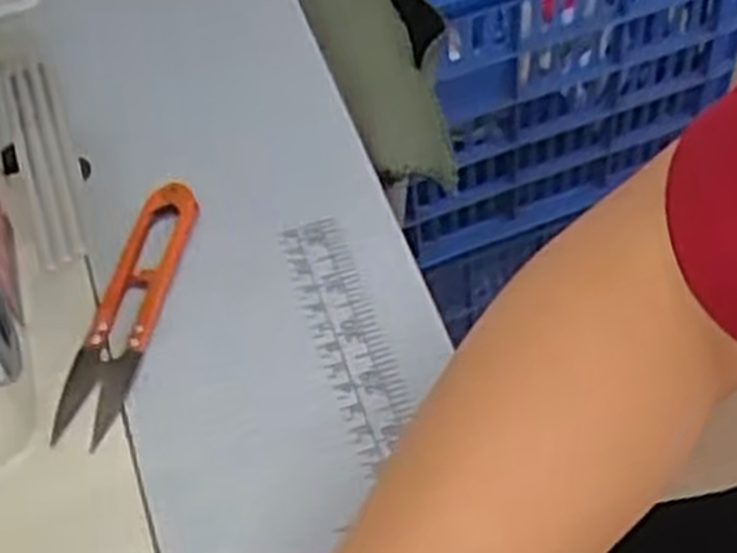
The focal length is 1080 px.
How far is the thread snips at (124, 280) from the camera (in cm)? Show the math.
Edges: (167, 182), (53, 445)
Actual size: about 11.2 cm
Apparent size = sqrt((167 - 53)^2 + (445 - 182)^2) = 287 px
Distance = focal length * actual size / apparent size = 1080 * 11.2 / 287 = 42.1 cm
